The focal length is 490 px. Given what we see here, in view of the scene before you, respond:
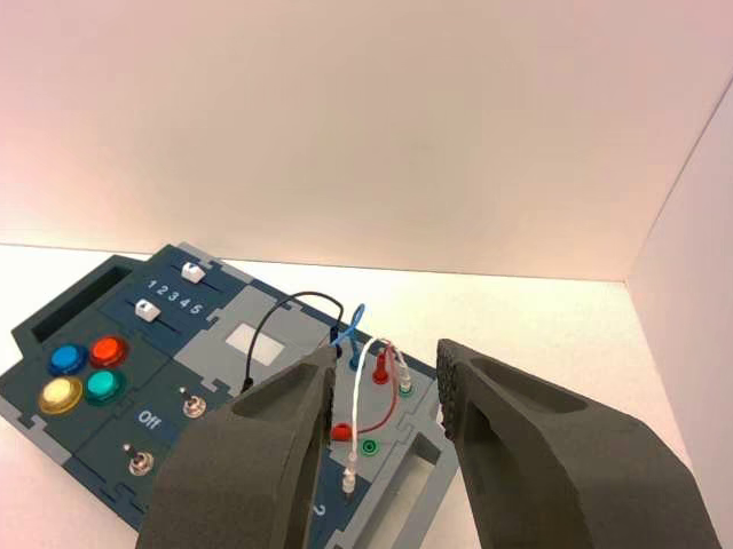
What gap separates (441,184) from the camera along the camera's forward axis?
508 millimetres

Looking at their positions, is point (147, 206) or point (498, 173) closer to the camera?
point (498, 173)

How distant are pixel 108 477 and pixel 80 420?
57mm

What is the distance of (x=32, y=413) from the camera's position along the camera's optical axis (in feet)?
1.243

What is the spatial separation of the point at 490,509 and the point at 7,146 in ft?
2.007

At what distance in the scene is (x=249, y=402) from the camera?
9.4cm

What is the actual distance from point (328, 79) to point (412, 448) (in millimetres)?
327

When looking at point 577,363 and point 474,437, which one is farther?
point 577,363

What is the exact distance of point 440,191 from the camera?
0.514m

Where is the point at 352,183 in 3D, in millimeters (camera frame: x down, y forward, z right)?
(-96, 515, -15)

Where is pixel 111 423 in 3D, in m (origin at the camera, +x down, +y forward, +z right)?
(0.116, 0.373, -0.197)

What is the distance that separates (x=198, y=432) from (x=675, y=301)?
0.524m

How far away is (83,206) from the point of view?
567 mm

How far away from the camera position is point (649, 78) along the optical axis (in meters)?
0.415

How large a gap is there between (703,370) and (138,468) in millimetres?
477

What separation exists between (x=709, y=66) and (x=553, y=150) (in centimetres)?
13.5

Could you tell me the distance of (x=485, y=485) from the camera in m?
0.110

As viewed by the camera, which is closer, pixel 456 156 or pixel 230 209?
pixel 456 156

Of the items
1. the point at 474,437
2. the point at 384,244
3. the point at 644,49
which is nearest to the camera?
the point at 474,437

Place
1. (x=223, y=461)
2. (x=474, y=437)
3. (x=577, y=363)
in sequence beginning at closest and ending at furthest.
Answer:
(x=223, y=461), (x=474, y=437), (x=577, y=363)

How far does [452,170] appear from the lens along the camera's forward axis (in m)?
0.495

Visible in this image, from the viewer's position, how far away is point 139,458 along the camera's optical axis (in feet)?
1.157

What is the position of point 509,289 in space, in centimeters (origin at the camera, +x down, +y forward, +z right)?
(1.8, 58.2, 17.0)
